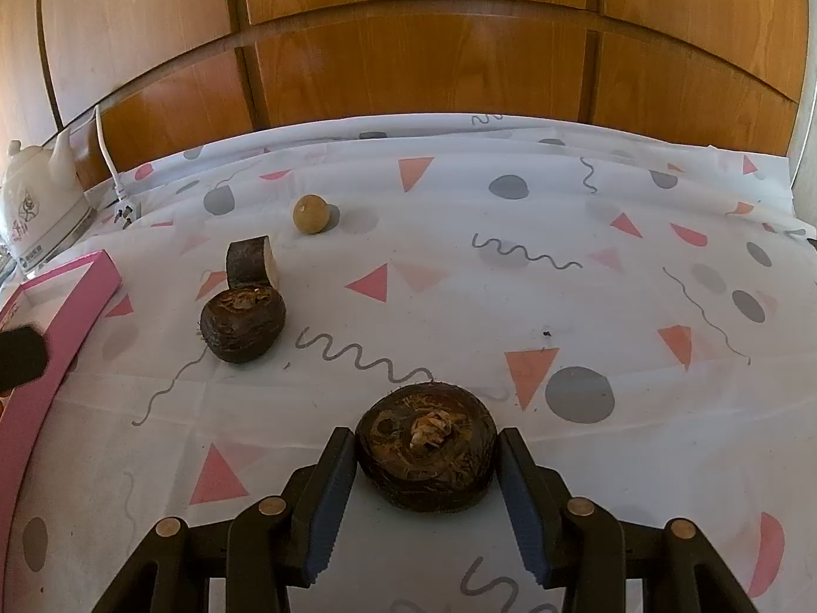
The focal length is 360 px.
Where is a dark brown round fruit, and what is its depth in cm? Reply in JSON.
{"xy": [427, 462], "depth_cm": 10.0}
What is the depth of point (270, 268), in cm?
18.0
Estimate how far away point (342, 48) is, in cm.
28.5
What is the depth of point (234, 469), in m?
0.120
